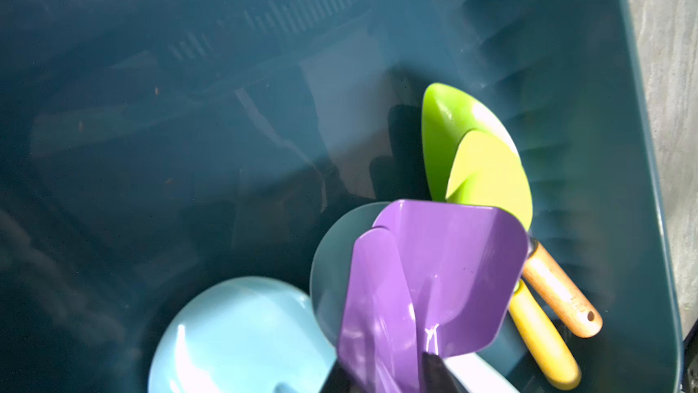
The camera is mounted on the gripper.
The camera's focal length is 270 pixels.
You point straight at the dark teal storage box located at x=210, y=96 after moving 70 mm left and 77 mm up.
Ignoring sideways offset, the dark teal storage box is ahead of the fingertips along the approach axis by 53 mm.
